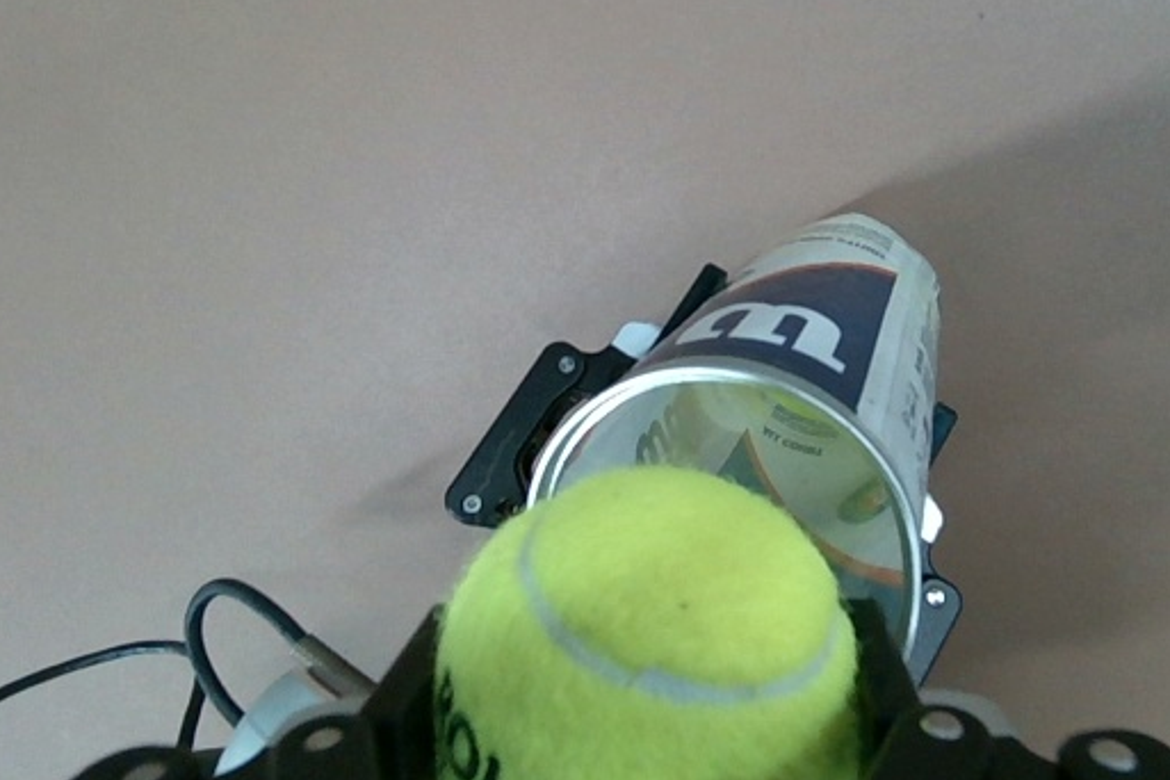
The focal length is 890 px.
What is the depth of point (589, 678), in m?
0.112
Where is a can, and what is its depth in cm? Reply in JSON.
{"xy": [792, 391], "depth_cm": 15.0}
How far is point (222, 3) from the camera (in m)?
0.393
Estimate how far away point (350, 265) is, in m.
0.411
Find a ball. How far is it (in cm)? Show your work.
Position in the image: (646, 657)
Endpoints: (436, 662), (854, 662)
Size in the image = 854 - 436 = 418 px
Actual size ≈ 5.8 cm
Distance from the camera = focal length · actual size / size in the image = 890 · 5.8 / 418 = 12.3 cm
